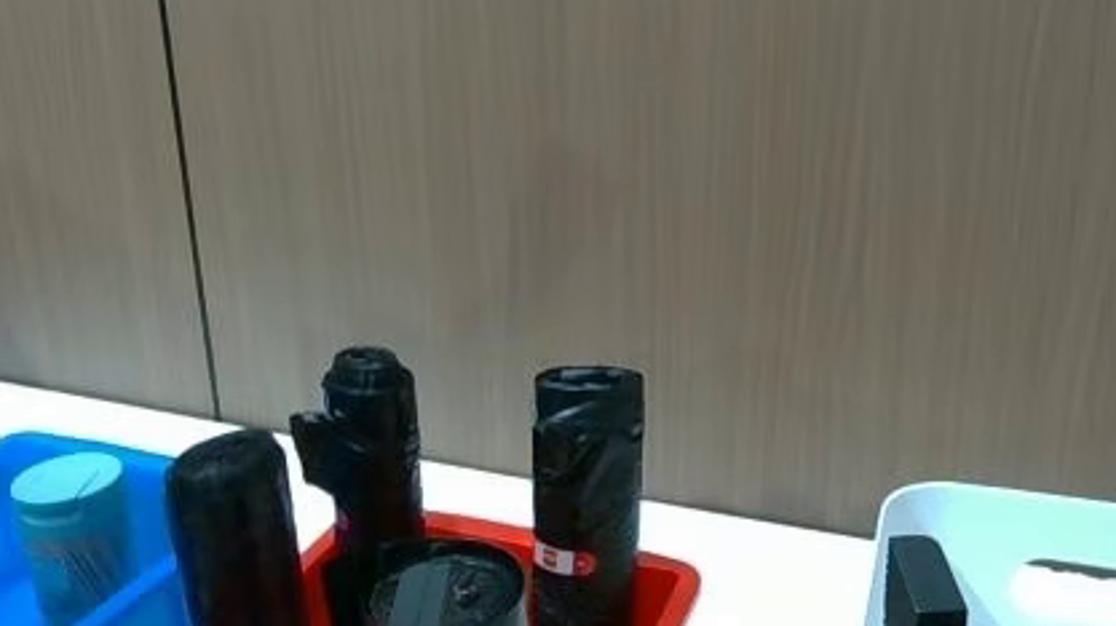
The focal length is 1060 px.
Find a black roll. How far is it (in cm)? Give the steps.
Location: (584, 405)
Endpoints: (536, 556), (635, 556)
Size in the image = 635 - 536 = 99 px
Physical size ≈ 4.1 cm
Depth = focal length * physical size / size in the image = 1060 * 4.1 / 99 = 43.9 cm
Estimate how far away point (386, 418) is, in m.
0.45
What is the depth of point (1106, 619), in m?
0.44
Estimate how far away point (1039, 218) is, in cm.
53.4
